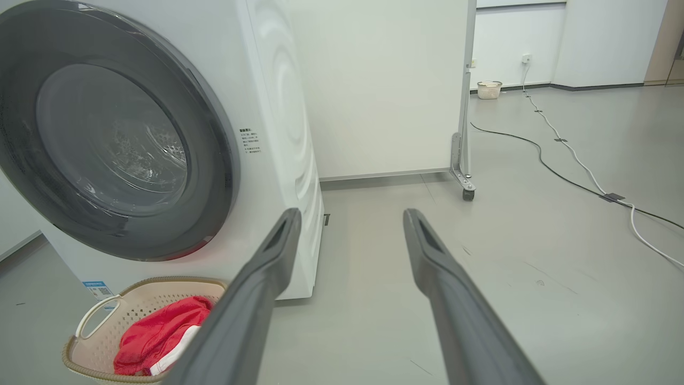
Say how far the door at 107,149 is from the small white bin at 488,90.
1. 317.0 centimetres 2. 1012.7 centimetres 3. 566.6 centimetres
1

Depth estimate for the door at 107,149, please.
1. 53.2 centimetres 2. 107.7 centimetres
1

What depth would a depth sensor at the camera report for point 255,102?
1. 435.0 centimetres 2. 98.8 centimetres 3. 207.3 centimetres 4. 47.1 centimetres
4

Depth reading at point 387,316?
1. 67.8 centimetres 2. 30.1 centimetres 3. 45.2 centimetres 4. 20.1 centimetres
1

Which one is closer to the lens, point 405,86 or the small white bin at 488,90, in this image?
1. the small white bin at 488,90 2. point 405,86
2

